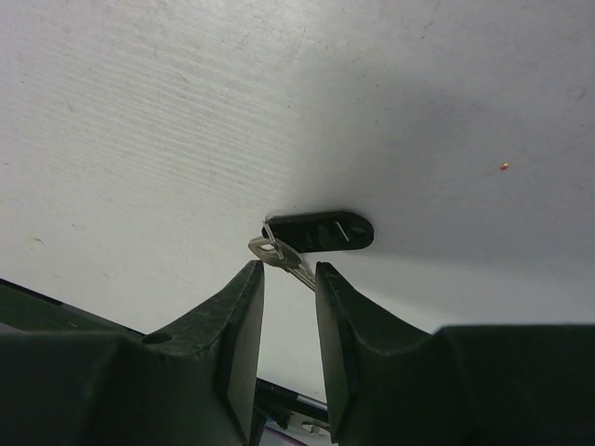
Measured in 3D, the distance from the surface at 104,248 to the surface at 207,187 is 108 mm.
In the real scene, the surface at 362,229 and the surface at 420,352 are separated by 102 mm, point to point.
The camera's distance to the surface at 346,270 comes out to 167 mm.
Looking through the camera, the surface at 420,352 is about 38 mm away.
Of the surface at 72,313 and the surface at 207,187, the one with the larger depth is the surface at 72,313.
